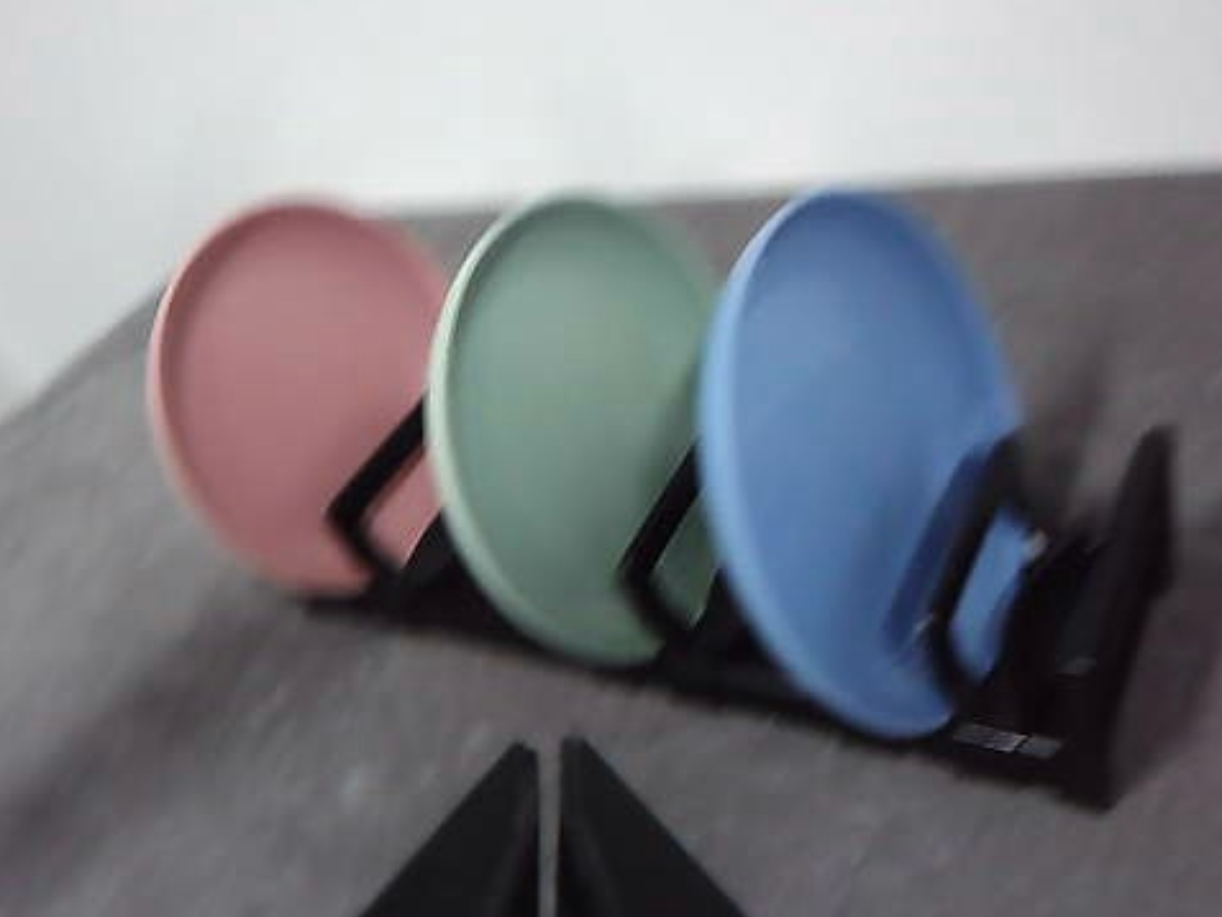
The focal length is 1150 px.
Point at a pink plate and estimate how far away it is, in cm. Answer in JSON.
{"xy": [293, 329], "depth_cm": 58.5}
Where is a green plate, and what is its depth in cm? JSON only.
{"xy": [570, 329], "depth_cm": 49.0}
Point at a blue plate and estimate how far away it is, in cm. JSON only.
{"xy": [856, 393], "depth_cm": 44.1}
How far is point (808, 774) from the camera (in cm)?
45.2
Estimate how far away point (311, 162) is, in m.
1.042
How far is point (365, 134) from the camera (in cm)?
98.3
